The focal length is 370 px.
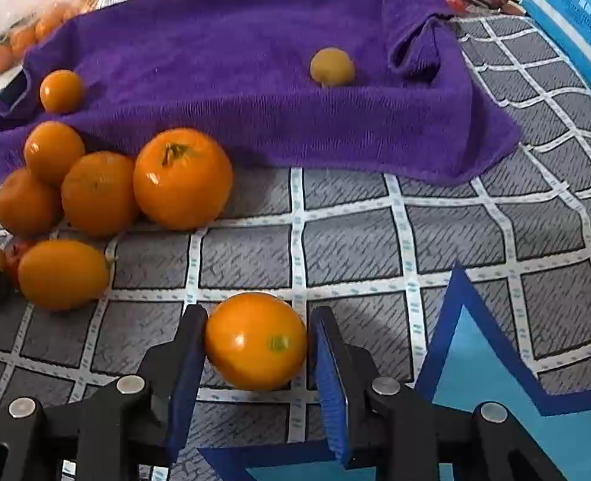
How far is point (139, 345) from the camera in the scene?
0.423 ft

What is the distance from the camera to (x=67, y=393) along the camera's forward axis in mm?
115

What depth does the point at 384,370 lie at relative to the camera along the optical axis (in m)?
0.117

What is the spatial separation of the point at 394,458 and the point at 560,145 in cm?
18.7

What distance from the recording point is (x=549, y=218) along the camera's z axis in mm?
130

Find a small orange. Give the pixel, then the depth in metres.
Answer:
[256, 340], 0.095 metres

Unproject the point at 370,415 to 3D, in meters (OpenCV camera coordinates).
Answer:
(0.017, 0.038, 0.072)

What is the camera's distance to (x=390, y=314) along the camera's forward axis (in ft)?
0.417

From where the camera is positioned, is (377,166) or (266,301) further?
(377,166)

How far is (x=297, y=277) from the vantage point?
140 mm

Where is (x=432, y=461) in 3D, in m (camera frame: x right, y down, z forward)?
(0.026, 0.040, 0.055)

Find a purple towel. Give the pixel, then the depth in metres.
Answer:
(242, 69), 0.221 metres

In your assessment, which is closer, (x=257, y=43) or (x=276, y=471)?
(x=276, y=471)

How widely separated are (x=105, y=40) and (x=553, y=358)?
15.93 inches

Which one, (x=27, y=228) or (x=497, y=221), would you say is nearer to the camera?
(x=497, y=221)

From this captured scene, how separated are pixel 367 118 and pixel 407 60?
0.064 m

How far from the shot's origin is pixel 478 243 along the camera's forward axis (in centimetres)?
13.1

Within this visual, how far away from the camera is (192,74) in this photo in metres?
0.226

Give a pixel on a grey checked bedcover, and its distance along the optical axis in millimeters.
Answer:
(521, 236), 128 millimeters
